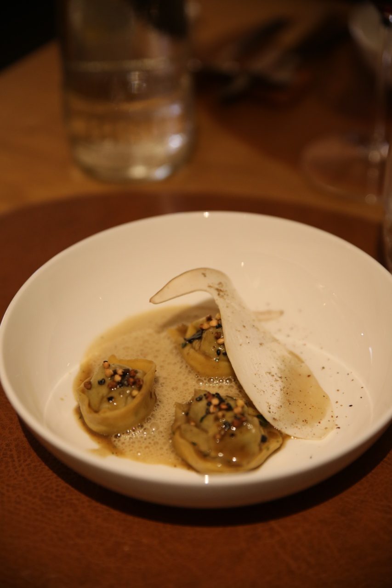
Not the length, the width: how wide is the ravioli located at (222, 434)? 4.7 cm
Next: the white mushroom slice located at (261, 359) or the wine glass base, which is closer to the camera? the white mushroom slice
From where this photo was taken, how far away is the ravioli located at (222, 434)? 41.9 cm
